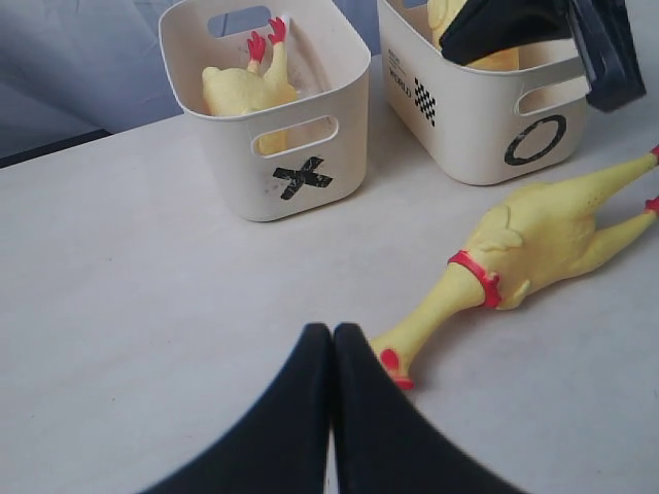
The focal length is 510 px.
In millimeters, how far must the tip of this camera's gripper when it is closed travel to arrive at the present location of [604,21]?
279

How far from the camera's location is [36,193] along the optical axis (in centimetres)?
59.0

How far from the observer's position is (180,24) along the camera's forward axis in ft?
1.84

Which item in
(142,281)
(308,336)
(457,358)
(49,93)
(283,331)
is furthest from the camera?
(49,93)

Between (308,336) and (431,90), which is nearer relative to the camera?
(308,336)

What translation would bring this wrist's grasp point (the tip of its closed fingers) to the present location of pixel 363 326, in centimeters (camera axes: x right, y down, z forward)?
(2.9, 5.7, 31.5)

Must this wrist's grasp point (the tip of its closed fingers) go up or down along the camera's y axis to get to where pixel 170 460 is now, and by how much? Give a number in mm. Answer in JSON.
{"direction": "down", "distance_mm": 143}

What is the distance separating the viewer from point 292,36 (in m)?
0.62

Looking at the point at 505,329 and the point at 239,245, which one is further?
the point at 239,245

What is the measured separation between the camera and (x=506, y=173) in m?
0.52

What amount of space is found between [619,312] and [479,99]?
0.708 ft

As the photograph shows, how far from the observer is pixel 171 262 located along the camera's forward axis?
502mm

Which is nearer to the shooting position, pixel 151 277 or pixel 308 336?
pixel 308 336

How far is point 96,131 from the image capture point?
0.94 m

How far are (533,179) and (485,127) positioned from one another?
9.7 cm

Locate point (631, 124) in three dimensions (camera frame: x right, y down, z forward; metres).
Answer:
(0.341, -0.112, 0.575)

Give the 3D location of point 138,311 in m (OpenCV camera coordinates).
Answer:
(-0.174, 0.080, 0.468)

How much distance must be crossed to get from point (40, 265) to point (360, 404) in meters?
0.53

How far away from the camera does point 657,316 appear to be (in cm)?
41.7

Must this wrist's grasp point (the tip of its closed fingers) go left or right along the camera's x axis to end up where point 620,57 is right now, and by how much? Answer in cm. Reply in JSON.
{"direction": "right", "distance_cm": 16.3}

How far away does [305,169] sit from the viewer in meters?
0.48

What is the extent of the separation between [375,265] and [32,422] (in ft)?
1.02

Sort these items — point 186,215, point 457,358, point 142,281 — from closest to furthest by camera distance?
1. point 457,358
2. point 142,281
3. point 186,215

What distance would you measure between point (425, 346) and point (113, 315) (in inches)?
11.08

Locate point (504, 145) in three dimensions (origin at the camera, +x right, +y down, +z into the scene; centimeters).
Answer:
(16.7, -7.4, 48.4)

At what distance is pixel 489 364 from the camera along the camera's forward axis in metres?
0.40

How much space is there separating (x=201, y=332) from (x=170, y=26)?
1.071ft
